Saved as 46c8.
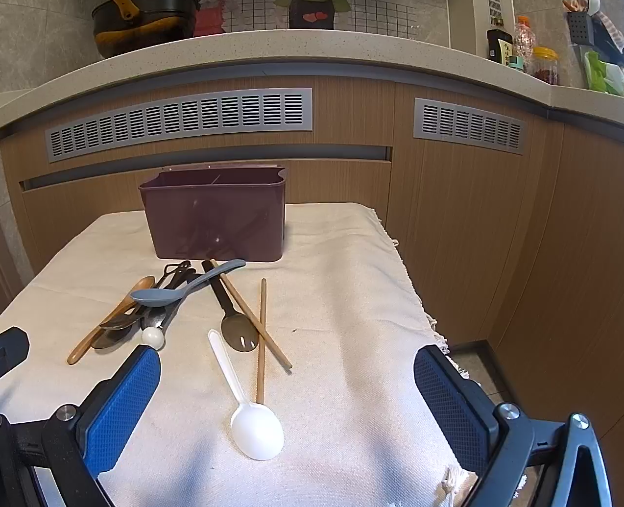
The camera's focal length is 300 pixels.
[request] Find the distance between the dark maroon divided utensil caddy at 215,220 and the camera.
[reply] 35.2cm, roughly.
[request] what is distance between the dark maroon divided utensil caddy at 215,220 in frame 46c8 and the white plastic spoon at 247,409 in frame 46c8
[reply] Looks like 23.4cm.
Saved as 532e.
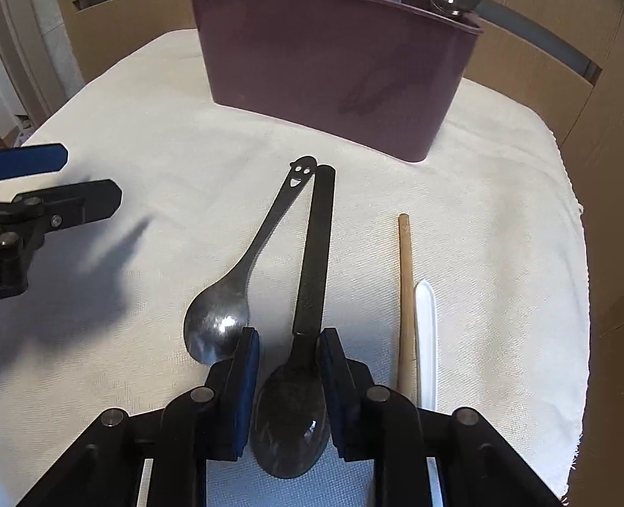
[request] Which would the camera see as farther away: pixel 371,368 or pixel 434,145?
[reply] Pixel 434,145, I'd say.
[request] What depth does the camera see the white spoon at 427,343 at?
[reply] Its depth is about 13.0cm.
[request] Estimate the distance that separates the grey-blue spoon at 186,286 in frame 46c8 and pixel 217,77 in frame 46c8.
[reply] It's about 37.8cm.
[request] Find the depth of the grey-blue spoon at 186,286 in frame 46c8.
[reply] Roughly 31.0cm.
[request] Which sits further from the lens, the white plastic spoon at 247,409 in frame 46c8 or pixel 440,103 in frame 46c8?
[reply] Pixel 440,103 in frame 46c8, it's more distant.
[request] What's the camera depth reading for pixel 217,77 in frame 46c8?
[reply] Close to 45.1cm.
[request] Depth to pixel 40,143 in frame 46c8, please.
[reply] I'd say 44.3cm.
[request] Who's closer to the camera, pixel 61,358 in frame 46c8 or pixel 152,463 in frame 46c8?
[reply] Pixel 152,463 in frame 46c8.
